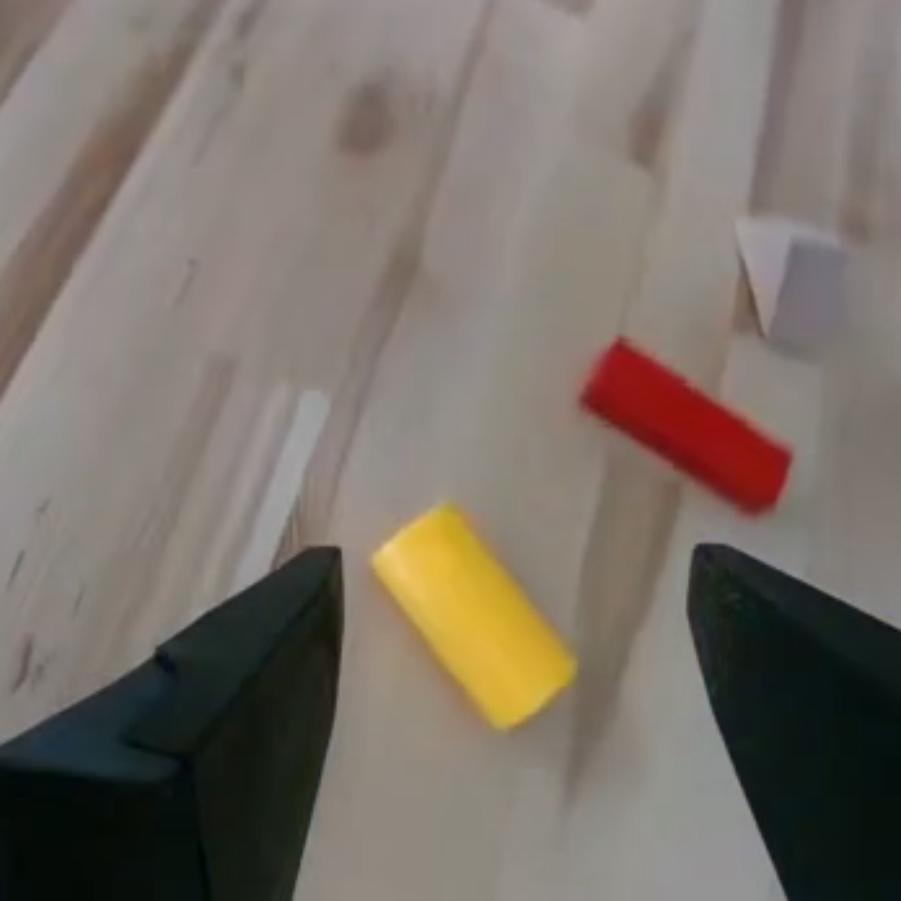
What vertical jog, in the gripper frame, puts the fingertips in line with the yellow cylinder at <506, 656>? Down 7.6 centimeters
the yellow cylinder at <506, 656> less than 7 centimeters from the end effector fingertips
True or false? False
